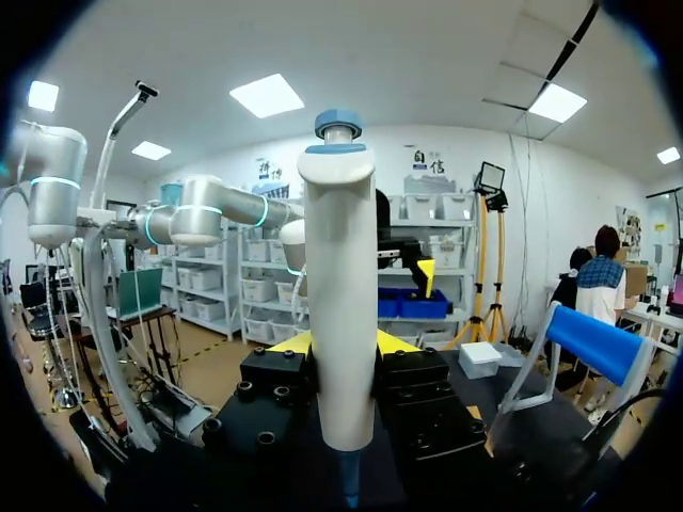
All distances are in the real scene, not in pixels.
1. Now find how far the spot at (x=509, y=292) is from the spot at (x=435, y=336).
About 1.07 metres
2. What is the depth value of the spot at (x=189, y=363)?
About 1.60 metres
3. Find the depth of the spot at (x=202, y=306).
About 2.50 metres
4. Between the spot at (x=270, y=330) and the spot at (x=187, y=393), which is nearer the lens?
The spot at (x=187, y=393)
5. What distance separates the spot at (x=509, y=292) from the camera?
About 2.07 metres
6. farther from camera: the spot at (x=187, y=266) or the spot at (x=435, y=336)?
The spot at (x=187, y=266)
